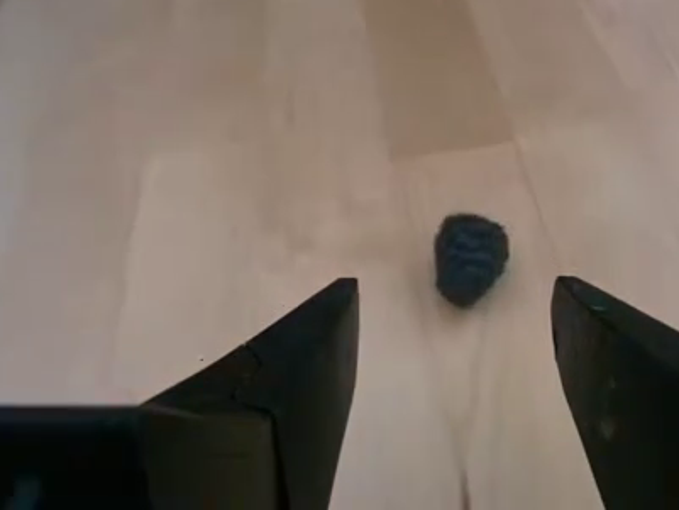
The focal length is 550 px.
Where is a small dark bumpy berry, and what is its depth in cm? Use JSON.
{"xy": [469, 241], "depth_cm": 15.6}
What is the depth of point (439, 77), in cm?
22.2
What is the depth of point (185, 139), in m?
0.21
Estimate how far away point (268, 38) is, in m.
0.25
